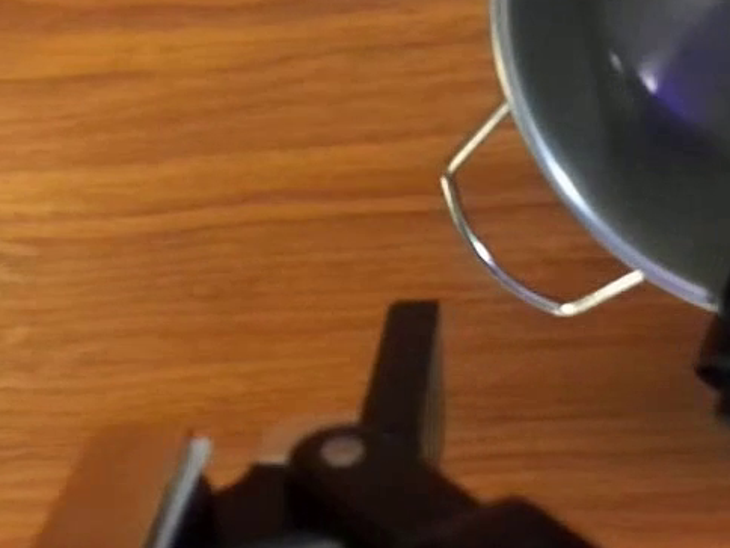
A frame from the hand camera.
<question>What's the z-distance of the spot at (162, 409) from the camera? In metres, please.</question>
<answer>I'd estimate 0.293 metres.</answer>
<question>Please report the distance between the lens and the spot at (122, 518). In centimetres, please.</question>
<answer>Depth: 10.6 centimetres.</answer>
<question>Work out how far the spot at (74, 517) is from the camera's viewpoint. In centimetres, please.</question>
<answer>About 10.8 centimetres.</answer>
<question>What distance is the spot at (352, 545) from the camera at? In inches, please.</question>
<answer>Roughly 4.2 inches from the viewpoint.</answer>
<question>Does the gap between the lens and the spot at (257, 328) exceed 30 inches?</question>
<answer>No.</answer>
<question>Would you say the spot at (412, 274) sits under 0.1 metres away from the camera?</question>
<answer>No.</answer>
